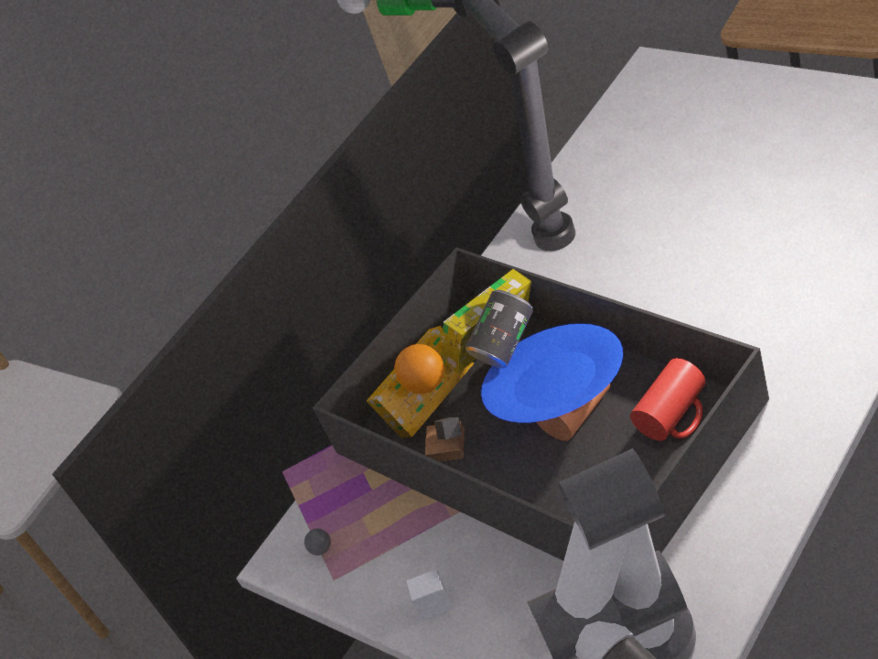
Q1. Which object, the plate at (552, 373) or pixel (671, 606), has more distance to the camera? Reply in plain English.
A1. That would be the plate at (552, 373).

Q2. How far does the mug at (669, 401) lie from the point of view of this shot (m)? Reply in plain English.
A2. 2.14 m from the camera.

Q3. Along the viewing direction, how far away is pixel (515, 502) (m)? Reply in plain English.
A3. Estimated at 2.06 m.

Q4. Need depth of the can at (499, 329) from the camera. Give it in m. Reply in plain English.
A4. 2.25 m from the camera.

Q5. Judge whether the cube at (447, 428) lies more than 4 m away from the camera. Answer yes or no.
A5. No

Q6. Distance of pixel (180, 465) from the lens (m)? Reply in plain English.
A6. 2.60 m.

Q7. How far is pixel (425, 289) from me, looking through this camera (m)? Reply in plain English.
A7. That's 2.43 m.

